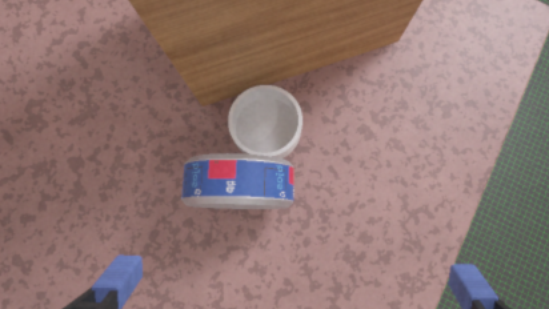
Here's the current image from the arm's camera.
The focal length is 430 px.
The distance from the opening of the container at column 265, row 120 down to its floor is 27 mm.
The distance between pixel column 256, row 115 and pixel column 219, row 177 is 106 mm.
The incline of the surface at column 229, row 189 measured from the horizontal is 2°.
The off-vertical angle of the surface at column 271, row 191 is 51°.
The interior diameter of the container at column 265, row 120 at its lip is 56 mm.
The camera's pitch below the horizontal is 80°.
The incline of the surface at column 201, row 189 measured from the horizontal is 31°.
